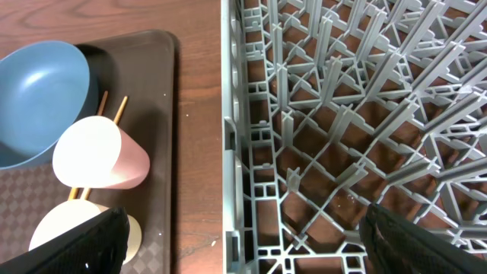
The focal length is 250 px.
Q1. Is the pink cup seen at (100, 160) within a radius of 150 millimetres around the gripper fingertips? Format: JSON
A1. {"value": false}

